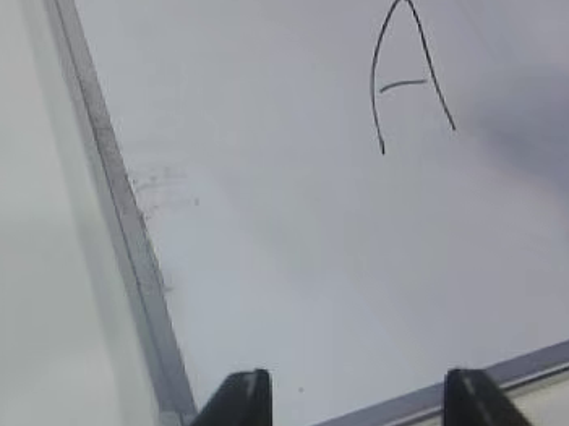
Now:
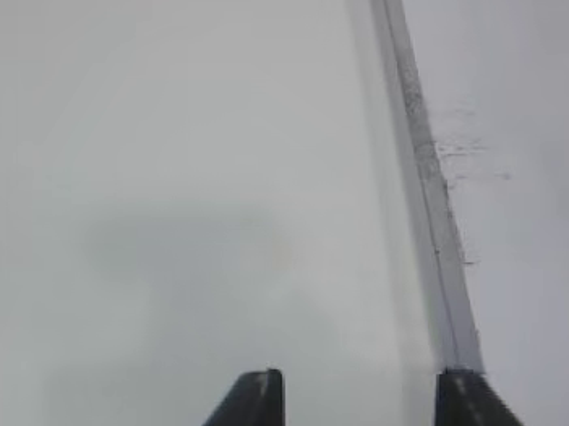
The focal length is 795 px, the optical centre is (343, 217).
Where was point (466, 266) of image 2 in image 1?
[166, 292]
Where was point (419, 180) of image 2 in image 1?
[117, 214]
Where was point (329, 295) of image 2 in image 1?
[42, 339]
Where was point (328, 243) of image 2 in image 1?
[35, 288]
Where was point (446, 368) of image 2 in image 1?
[155, 390]
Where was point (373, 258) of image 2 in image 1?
[81, 296]
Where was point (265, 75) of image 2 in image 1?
out of view
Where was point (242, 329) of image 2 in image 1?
out of view
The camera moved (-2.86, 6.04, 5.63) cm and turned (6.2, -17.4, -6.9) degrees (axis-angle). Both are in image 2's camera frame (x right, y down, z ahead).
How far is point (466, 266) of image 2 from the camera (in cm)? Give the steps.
Match in image 1: (166, 292)
Lens distortion: small
Corrected for the turn = (166, 292) rotated by (-6.2, 17.4, 6.9) degrees = (396, 371)
Parallax in y = 371 - 266 = 105 px
Pixels from centre = 371 - 217 = 154 px
Depth = (focal length * move down - pixels from centre * move ahead) / parallax = (795 * 6.04 - 154 * 5.63) / 105 = (4801.8 - 867.02) / 105 = 3934.78 / 105 = 37.5 cm
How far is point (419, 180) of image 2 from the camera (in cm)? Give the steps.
Match in image 1: (117, 214)
Lens distortion: small
Corrected for the turn = (117, 214) rotated by (-6.2, 17.4, 6.9) degrees = (360, 287)
Parallax in y = 287 - 180 = 107 px
Pixels from centre = 287 - 217 = 70 px
Depth = (focal length * move down - pixels from centre * move ahead) / parallax = (795 * 6.04 - 70 * 5.63) / 107 = (4801.8 - 394.1) / 107 = 4407.7 / 107 = 41.2 cm
